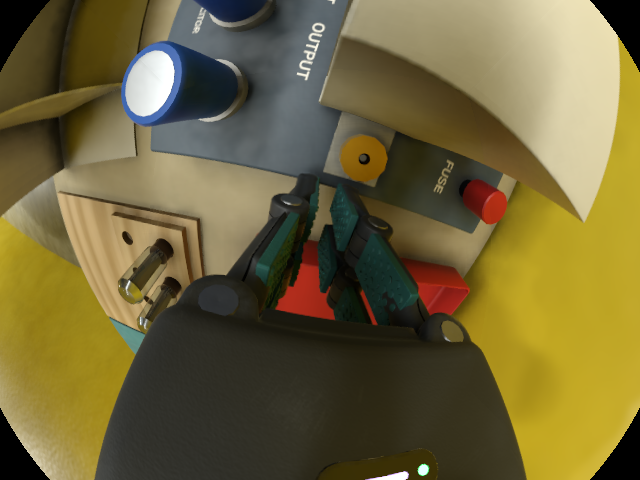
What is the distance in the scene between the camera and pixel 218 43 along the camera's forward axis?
0.09 m

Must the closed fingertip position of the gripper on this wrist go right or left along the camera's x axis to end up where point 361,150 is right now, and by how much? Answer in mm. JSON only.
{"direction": "right", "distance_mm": 23}

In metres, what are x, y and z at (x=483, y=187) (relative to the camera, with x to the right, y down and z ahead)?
(0.109, -0.035, 0.114)

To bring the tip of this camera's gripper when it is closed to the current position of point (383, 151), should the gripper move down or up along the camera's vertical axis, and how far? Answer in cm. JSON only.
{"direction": "up", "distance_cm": 4.1}

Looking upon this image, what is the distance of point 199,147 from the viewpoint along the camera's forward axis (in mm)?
123

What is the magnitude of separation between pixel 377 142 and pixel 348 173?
2.4 centimetres

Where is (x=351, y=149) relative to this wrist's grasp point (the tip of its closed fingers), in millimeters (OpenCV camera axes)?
(18, -41, -19)

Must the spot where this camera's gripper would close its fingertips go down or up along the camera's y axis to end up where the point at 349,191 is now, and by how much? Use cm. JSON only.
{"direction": "up", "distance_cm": 1.9}

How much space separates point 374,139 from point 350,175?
25mm

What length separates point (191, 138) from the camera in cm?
11.9

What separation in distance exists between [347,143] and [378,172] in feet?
0.08

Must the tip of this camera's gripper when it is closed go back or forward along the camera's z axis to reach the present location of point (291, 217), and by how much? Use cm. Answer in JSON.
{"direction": "back", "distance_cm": 5.3}

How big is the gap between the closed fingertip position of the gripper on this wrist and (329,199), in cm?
8.3

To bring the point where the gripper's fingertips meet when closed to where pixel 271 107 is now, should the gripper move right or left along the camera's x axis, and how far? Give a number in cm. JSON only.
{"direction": "left", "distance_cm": 2.9}

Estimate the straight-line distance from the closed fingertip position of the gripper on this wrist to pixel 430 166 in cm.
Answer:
9.0

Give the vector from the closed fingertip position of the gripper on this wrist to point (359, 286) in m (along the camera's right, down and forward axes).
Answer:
(0.020, 0.030, -0.028)

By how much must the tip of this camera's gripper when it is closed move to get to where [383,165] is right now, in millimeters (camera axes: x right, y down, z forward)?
(37, -35, -14)

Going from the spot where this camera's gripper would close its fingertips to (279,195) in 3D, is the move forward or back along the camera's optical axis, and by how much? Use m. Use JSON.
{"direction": "back", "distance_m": 0.043}

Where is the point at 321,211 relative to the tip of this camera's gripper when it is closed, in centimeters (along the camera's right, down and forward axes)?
(0.2, -2.0, 8.3)

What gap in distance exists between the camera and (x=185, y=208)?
0.671 ft
